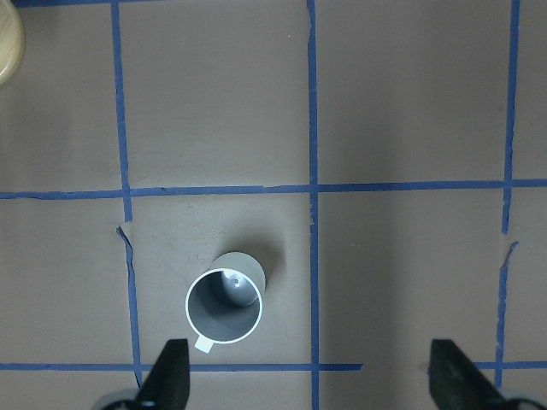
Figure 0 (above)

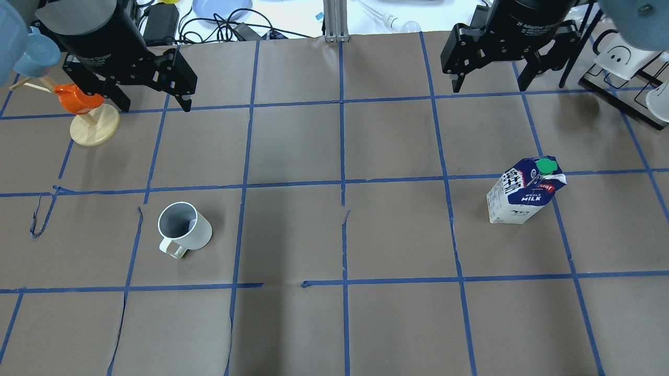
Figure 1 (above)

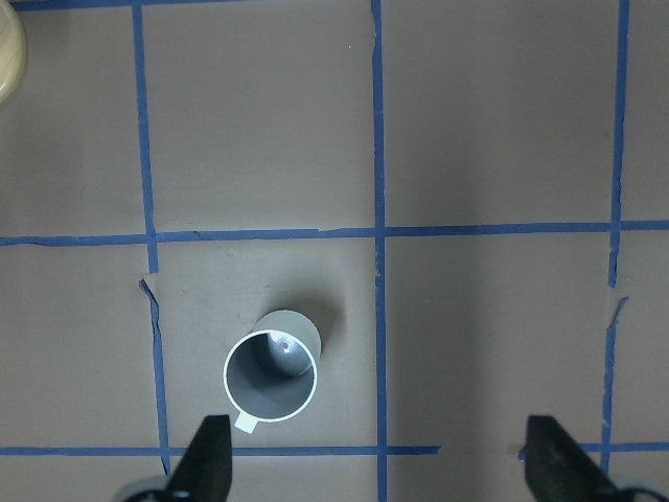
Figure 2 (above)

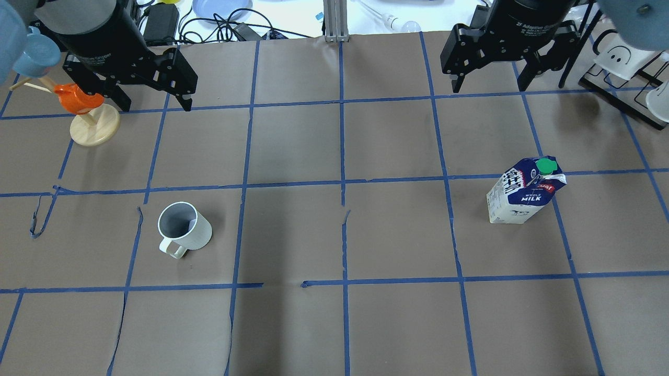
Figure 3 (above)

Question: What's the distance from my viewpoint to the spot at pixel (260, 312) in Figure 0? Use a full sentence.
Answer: Measured from the camera, the spot at pixel (260, 312) in Figure 0 is 44 cm away.

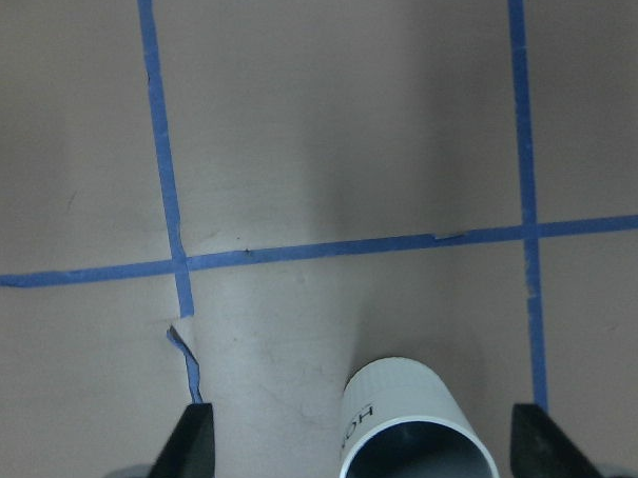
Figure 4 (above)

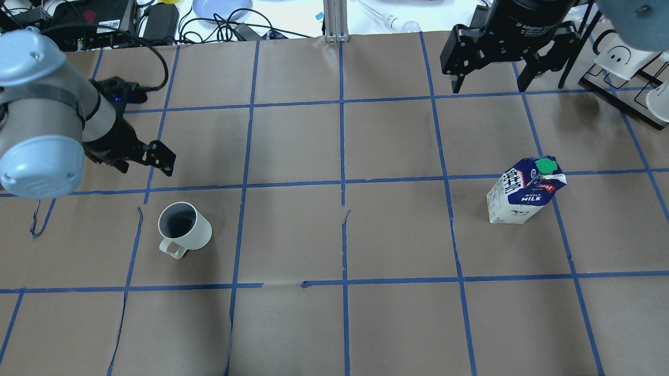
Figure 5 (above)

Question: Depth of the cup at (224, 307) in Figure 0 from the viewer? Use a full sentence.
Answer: The distance between the lens and the cup at (224, 307) in Figure 0 is 51 cm.

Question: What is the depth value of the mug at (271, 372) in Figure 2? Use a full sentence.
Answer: Seen from the camera, the mug at (271, 372) in Figure 2 lies at a depth of 52 cm.

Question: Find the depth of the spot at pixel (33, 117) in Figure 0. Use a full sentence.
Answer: The estimated depth of the spot at pixel (33, 117) in Figure 0 from the camera is 50 cm.

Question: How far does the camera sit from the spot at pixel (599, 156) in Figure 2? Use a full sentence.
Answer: The camera's distance to the spot at pixel (599, 156) in Figure 2 comes out to 49 cm.

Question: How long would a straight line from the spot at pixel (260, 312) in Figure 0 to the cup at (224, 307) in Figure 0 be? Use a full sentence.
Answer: Measured point to point, the spot at pixel (260, 312) in Figure 0 and the cup at (224, 307) in Figure 0 are 9 cm apart.

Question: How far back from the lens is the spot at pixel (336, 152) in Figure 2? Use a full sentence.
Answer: The z-distance from the camera to the spot at pixel (336, 152) in Figure 2 is 49 cm.

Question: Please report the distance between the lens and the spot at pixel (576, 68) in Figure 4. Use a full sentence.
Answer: The picture puts the spot at pixel (576, 68) in Figure 4 at a depth of 30 cm.

